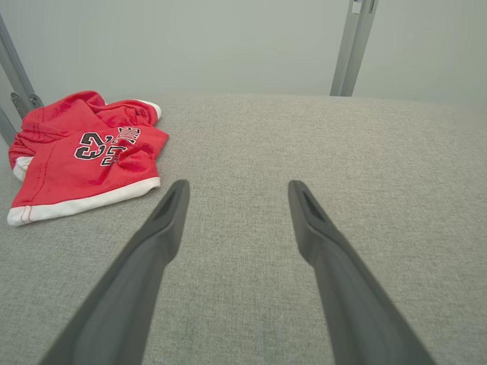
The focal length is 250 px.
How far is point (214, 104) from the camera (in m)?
0.40
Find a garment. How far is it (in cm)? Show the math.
Position in the image: (88, 145)
Edges: (13, 170), (159, 130)
Apparent size = √((159 − 13)² + (170 − 130)²) = 151 px
Real size ≈ 15.5 cm
Distance = focal length × real size ÷ apparent size = 250 × 15.5 ÷ 151 = 25.7 cm
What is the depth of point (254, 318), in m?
0.15
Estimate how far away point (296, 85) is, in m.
0.72
